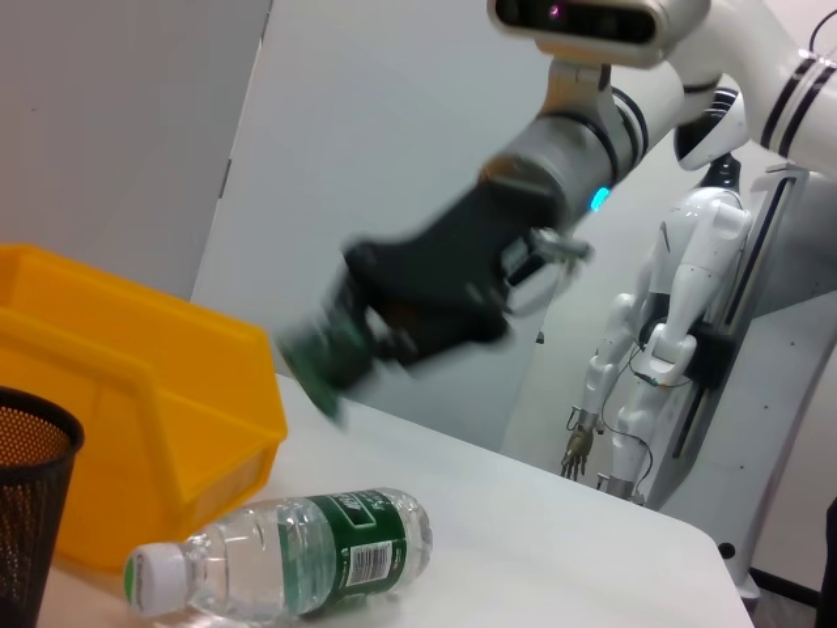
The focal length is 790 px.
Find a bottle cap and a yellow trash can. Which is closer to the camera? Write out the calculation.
Bottle cap: pixel (154, 576), depth ≈ 36.3 cm
Yellow trash can: pixel (144, 340), depth ≈ 52.3 cm
Comparison: 36.3 < 52.3
Closer: bottle cap
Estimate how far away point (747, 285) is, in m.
1.904
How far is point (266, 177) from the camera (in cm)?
86.8
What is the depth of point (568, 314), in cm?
258.4
